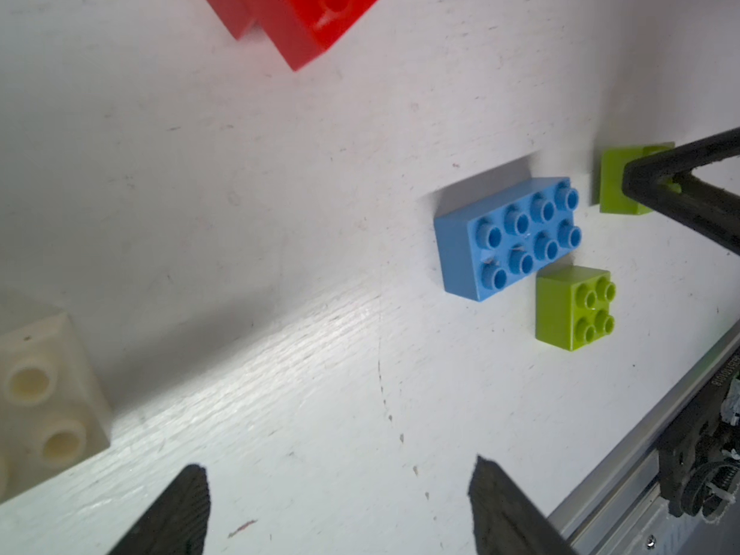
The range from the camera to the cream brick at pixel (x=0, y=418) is 8.8 cm.
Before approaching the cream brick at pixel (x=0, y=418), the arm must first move 7.6 cm to the left and 1.8 cm up.
